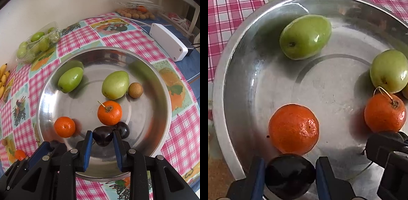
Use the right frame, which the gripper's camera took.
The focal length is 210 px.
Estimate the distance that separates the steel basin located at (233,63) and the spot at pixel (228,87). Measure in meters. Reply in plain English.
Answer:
The Euclidean distance from the steel basin located at (233,63) to the spot at pixel (228,87) measures 0.020 meters.
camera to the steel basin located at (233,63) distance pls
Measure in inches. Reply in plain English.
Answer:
The steel basin located at (233,63) sits 6.0 inches from the camera.
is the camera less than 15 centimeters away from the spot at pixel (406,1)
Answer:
No
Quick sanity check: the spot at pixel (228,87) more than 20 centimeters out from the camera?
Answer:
No
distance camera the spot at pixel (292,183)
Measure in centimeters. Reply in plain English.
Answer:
The spot at pixel (292,183) sits 11.2 centimeters from the camera.
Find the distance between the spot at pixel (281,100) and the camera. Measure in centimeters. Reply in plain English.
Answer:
In camera coordinates, the spot at pixel (281,100) has a depth of 18.0 centimeters.
